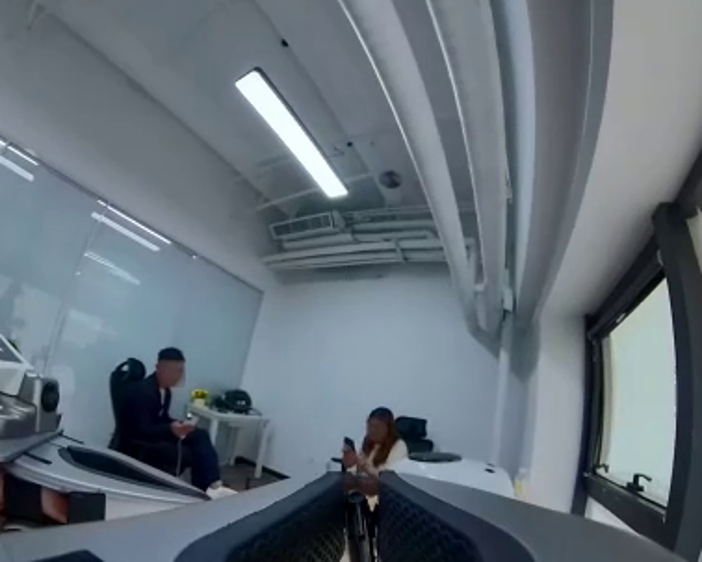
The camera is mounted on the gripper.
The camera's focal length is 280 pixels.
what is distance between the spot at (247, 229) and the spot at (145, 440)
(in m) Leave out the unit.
2.70
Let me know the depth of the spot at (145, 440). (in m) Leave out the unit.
1.45
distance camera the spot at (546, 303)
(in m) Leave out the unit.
1.28
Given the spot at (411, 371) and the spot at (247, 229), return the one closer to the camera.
spot at (411, 371)
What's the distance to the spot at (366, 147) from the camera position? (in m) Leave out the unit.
2.42
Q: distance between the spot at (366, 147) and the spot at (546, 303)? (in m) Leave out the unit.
1.92
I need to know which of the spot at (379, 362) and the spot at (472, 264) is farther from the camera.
spot at (379, 362)
